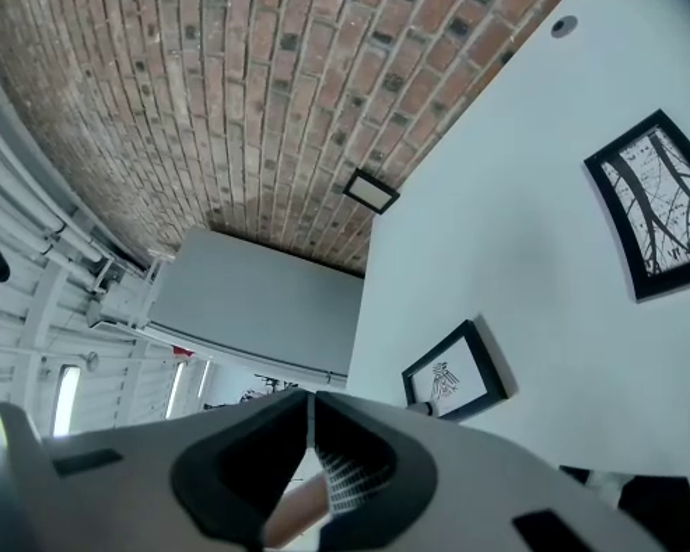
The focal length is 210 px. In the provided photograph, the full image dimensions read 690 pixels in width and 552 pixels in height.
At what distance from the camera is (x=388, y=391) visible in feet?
1.297

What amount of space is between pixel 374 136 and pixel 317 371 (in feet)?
2.898

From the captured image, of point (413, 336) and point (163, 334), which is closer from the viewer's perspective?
point (413, 336)

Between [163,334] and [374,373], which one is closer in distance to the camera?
[374,373]

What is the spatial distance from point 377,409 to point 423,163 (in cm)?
63.0

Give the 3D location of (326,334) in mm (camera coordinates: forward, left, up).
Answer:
(941, 80, -265)

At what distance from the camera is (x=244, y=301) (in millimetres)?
849

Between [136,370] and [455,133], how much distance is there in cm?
431.2

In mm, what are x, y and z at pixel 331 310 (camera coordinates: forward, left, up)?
(993, 65, -162)

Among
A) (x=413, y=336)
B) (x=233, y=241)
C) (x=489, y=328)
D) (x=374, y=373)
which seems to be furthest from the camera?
(x=233, y=241)

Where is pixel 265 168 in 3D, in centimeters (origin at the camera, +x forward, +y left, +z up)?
(65.0, 26.0, 36.9)

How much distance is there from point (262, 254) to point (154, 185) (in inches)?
24.84

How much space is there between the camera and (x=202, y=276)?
2.668 feet

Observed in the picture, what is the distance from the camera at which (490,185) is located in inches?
12.23

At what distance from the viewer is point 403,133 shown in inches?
19.63

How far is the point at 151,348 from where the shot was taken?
268.6 cm

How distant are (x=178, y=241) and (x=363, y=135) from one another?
1.384 metres

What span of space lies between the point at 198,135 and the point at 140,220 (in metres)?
0.973

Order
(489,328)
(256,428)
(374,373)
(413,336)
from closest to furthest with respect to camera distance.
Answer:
1. (256,428)
2. (489,328)
3. (413,336)
4. (374,373)

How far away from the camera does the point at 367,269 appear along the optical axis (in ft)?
2.337

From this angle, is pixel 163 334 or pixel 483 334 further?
pixel 163 334

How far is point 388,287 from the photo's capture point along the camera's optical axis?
54.2 centimetres

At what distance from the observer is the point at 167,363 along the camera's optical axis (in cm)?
331.6
